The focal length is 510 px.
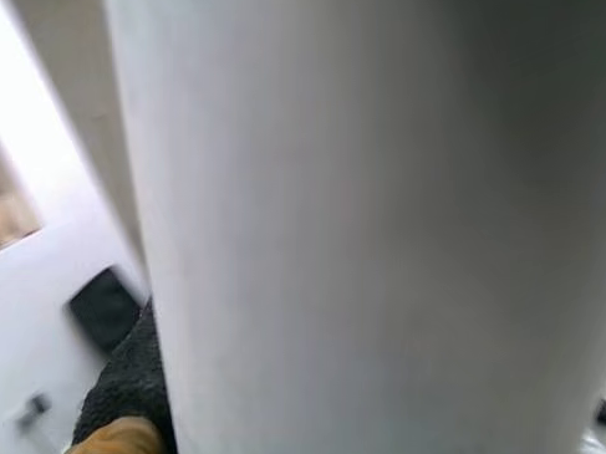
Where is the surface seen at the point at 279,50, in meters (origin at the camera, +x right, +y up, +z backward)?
(-0.002, 0.017, -0.048)

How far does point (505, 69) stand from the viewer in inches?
1.86

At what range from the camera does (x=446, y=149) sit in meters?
0.049

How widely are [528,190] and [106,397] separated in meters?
0.062

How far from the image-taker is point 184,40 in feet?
0.168

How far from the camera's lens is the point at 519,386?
6.0 cm

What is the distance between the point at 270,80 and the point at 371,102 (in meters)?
0.010

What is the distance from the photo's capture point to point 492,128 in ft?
0.159

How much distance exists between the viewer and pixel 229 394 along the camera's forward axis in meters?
0.062

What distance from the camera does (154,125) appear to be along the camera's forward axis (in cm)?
5.7

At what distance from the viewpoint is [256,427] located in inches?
2.48

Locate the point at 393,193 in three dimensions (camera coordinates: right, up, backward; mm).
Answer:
(9, 3, -50)

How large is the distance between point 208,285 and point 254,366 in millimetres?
11

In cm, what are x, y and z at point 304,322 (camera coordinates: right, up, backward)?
(0.0, -1.1, -5.6)

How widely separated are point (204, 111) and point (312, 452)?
1.71 inches

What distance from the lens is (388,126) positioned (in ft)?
0.159

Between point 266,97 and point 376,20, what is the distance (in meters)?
0.012
